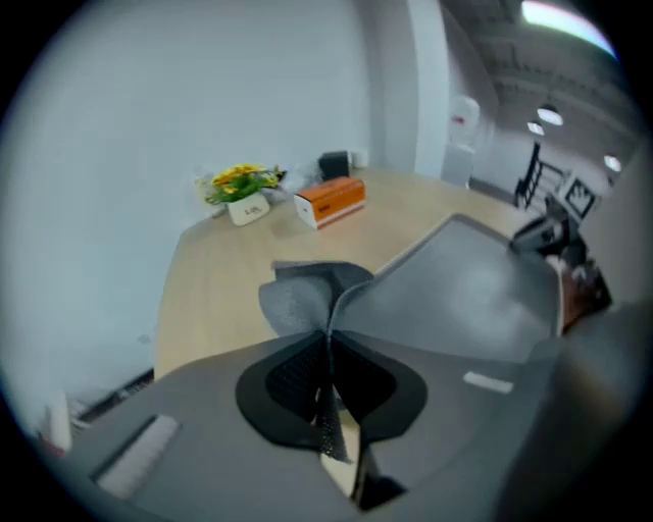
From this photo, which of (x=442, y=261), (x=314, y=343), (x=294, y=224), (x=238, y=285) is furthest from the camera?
(x=294, y=224)

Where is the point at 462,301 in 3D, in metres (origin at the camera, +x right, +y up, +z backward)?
(0.171, -0.053, -0.154)

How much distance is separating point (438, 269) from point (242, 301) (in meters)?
0.306

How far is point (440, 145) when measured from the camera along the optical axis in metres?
0.934

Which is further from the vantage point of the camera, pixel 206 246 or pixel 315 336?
pixel 206 246

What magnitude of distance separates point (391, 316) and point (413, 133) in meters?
1.116

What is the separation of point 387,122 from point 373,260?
111.3 cm

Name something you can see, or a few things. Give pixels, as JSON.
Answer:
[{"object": "cloth", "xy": [305, 296]}, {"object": "tray", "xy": [480, 296]}]

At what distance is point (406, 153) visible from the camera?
83.4 centimetres

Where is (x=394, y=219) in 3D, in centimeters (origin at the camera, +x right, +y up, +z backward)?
(15.5, 9.2, -33.3)

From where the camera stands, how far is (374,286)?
0.642 ft

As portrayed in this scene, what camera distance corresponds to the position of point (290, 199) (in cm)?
52.1

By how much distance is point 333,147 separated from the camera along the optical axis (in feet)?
2.469

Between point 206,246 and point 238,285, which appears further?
point 206,246

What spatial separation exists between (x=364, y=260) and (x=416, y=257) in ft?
0.274

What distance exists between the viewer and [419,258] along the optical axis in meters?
0.217

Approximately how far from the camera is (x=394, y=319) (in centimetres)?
16.0

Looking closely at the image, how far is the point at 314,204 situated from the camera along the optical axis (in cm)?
30.5
